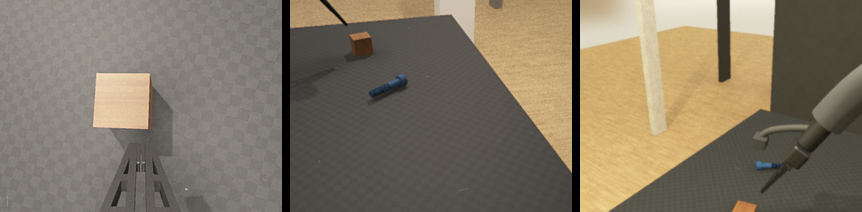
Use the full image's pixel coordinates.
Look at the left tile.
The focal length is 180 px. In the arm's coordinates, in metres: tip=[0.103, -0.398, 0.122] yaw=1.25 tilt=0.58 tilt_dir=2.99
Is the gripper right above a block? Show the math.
Block: pixel (123, 101)
Where the gripper would land: (150, 138)
Offset right in the picture ≈ -0.020 m
Offset up in the picture ≈ 0.032 m
Picture right, in the arm's axes = (cos(yaw), sin(yaw)) = (cos(1.25), sin(1.25)) = (0.315, 0.949)
Picture up, in the arm's axes = (-sin(yaw), cos(yaw)) = (-0.949, 0.315)
Move = offset right * picture right + offset up * picture up = -0.020 * (0.315, 0.949) + 0.032 * (-0.949, 0.315) = (-0.037, -0.009) m
Target = tip + move = (0.103, -0.398) + (-0.037, -0.009) = (0.066, -0.407) m
Distance to move = sqrt((-0.037)^2 + (-0.009)^2) = 0.038 m
Lined up (within 0.02 m)? 0.038 >= 0.02, so no
